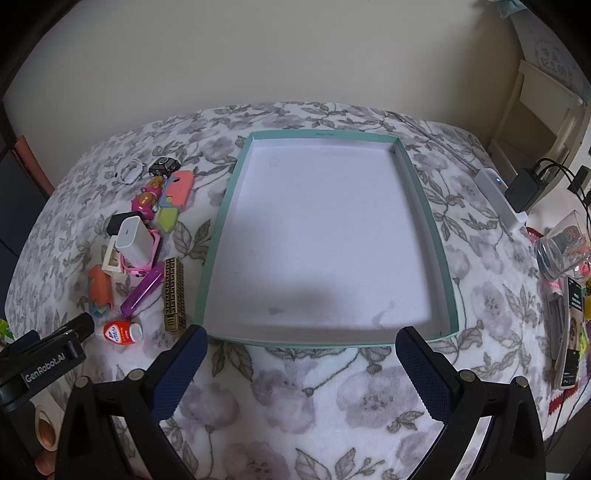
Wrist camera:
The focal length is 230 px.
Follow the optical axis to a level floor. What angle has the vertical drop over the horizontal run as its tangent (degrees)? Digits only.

57

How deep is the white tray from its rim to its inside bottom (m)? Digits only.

0.02

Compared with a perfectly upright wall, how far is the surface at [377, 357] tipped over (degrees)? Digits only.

90

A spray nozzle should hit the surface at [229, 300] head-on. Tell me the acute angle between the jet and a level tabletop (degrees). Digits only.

90

